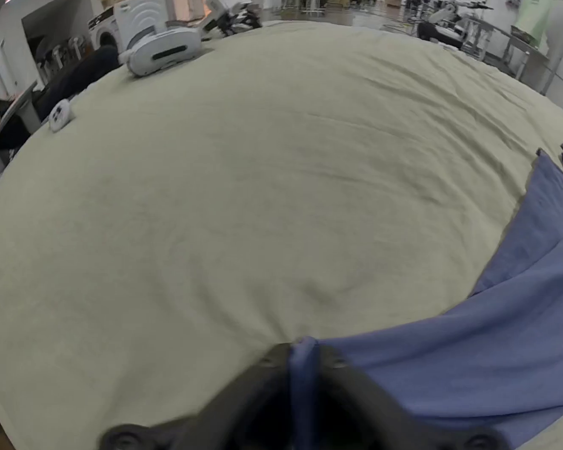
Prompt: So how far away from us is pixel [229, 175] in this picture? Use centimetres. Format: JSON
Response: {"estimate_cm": 18.3}

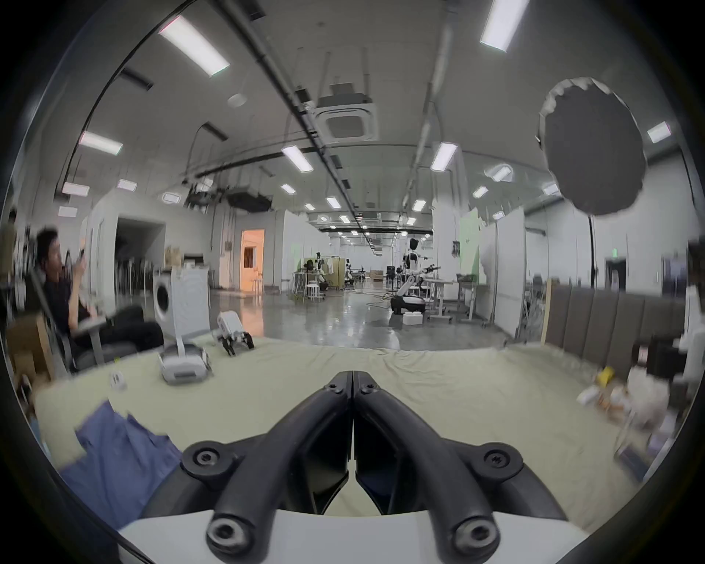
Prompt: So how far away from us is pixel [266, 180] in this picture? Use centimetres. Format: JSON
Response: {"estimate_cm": 651.8}

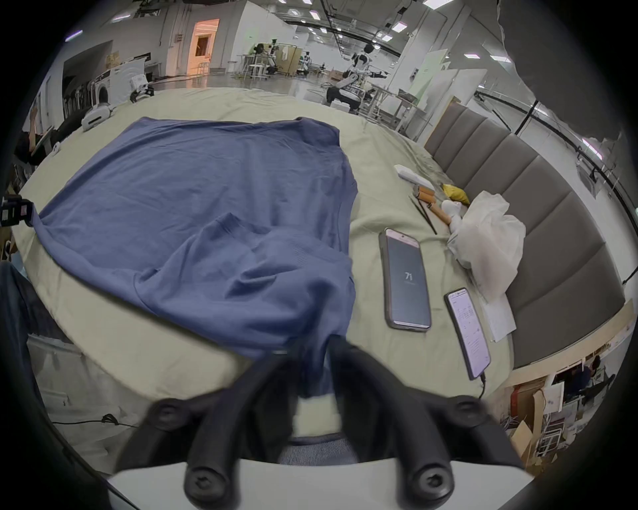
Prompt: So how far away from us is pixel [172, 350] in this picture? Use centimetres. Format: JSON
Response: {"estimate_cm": 13.1}

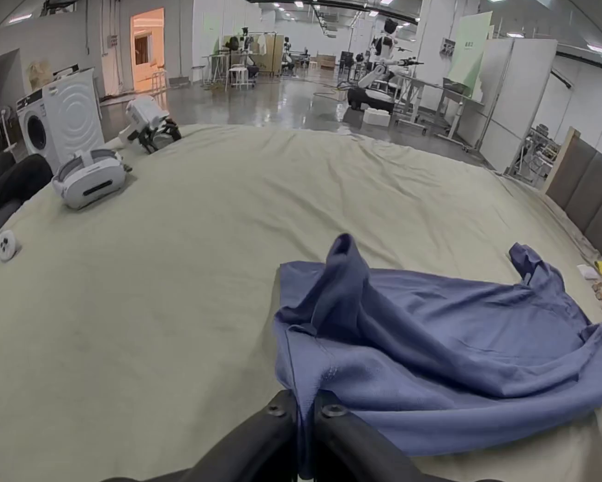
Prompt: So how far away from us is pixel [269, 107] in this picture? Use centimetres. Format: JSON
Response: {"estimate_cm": 350.2}

